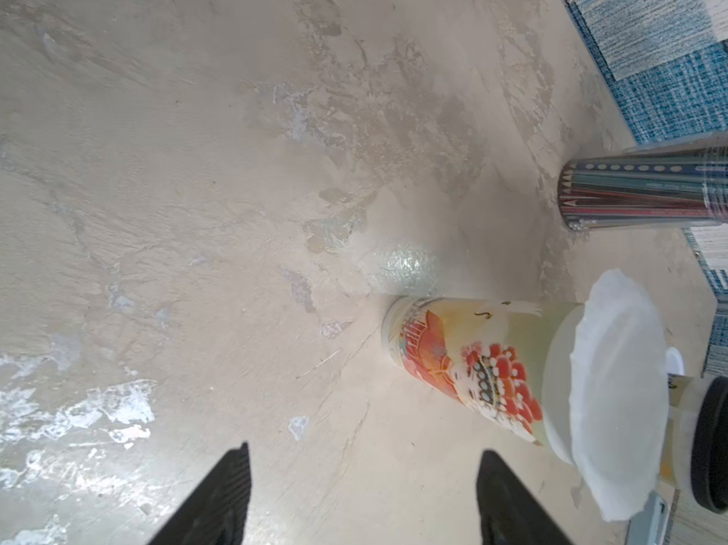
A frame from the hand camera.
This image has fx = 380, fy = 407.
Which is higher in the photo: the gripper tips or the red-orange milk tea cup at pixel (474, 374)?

The red-orange milk tea cup at pixel (474, 374).

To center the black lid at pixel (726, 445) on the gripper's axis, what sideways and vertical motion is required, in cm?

Right: 23.9 centimetres, down: 12.8 centimetres.

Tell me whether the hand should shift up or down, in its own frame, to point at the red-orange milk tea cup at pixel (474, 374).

Down.

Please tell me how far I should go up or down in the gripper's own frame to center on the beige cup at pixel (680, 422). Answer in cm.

Down: 12.7 centimetres.

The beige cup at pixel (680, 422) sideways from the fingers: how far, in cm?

Right: 22.0 centimetres.

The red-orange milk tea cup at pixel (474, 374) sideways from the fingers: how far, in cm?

Right: 6.4 centimetres.

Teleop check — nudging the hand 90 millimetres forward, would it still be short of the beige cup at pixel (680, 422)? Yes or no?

Yes.

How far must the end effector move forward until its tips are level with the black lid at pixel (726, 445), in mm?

~108 millimetres.

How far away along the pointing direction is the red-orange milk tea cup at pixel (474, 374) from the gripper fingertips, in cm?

~10.7 centimetres.

